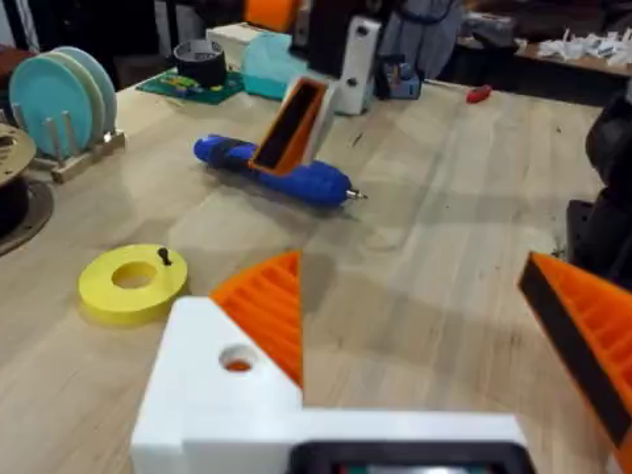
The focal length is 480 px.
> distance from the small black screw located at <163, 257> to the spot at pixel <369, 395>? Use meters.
approx. 0.207 meters
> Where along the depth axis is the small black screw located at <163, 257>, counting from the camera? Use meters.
approx. 0.410 meters
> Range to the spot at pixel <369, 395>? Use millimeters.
approx. 336 millimeters
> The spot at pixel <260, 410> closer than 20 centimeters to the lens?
yes
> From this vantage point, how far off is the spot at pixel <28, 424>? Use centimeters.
approx. 30.0 centimeters
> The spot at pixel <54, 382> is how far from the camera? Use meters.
approx. 0.327 meters
